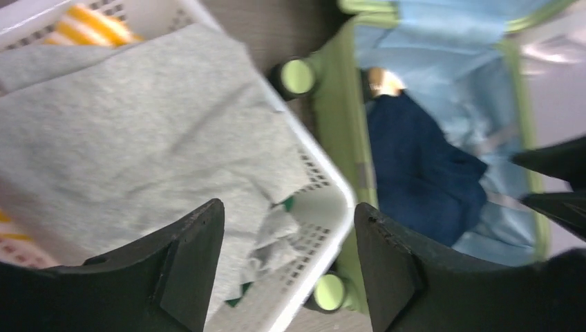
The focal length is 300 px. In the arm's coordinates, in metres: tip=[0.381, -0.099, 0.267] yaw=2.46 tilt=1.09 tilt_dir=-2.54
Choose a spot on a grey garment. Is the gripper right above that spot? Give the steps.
Grey garment: at (141, 135)
Where the gripper would land: (223, 207)
Gap right in the picture: about -0.066 m
Gap up in the picture: about 0.053 m
Picture right, in the arm's axes = (cos(yaw), sin(yaw)) = (cos(2.46), sin(2.46)) = (-0.777, 0.630)
Picture up, in the arm's axes = (-sin(yaw), cos(yaw)) = (-0.630, -0.777)
Move = gap right * picture right + gap up * picture up = -0.066 * (-0.777, 0.630) + 0.053 * (-0.630, -0.777) = (0.018, -0.083) m
Target = tip + move = (0.381, -0.099) + (0.018, -0.083) = (0.399, -0.182) m
Distance to move = sqrt(0.018^2 + (-0.083)^2) = 0.085 m
Lined up (within 0.02 m)? 0.085 >= 0.02, so no
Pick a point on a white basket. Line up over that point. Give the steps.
White basket: at (267, 308)
Where the gripper would land: (223, 207)
Gap right in the picture: about 0.063 m
Gap up in the picture: about -0.103 m
Picture right, in the arm's axes = (cos(yaw), sin(yaw)) = (cos(2.46), sin(2.46)) = (-0.777, 0.630)
Picture up, in the arm's axes = (-sin(yaw), cos(yaw)) = (-0.630, -0.777)
Move = gap right * picture right + gap up * picture up = 0.063 * (-0.777, 0.630) + (-0.103) * (-0.630, -0.777) = (0.016, 0.120) m
Target = tip + move = (0.381, -0.099) + (0.016, 0.120) = (0.397, 0.021) m
Distance to move = sqrt(0.016^2 + 0.120^2) = 0.121 m
Lined up before the move (within 0.02 m)? 0.121 >= 0.02, so no
